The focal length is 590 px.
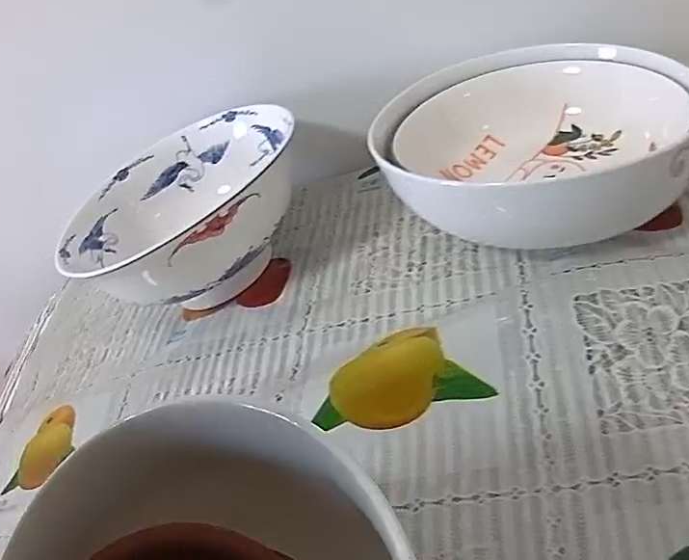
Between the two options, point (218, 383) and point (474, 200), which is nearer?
point (474, 200)

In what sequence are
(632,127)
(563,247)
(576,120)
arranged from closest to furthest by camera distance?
(563,247)
(632,127)
(576,120)

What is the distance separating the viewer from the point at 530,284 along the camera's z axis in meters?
0.285

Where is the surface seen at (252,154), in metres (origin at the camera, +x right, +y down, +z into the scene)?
(-0.069, -0.095, 0.436)

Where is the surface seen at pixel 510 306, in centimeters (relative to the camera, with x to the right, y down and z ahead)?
(8.1, 1.1, 28.4)

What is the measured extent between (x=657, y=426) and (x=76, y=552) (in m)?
0.213

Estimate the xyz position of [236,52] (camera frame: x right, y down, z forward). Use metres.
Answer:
(-0.085, -0.178, 0.430)

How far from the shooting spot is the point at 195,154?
1.479 feet

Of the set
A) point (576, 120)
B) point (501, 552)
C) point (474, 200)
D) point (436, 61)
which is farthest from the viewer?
point (436, 61)

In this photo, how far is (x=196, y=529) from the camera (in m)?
0.114

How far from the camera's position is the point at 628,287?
0.266 metres

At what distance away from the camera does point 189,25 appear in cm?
41.8

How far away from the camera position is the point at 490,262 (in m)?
0.323

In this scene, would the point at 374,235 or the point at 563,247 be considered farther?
the point at 374,235

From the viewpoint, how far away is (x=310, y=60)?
0.429 metres

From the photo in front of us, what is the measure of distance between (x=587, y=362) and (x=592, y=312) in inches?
1.05

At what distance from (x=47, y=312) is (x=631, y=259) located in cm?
47.9

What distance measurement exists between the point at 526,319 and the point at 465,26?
24.4 centimetres

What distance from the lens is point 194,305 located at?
15.73 inches

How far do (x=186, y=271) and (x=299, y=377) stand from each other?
93mm

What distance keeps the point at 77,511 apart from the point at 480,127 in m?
0.342

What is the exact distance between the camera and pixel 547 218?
268 mm
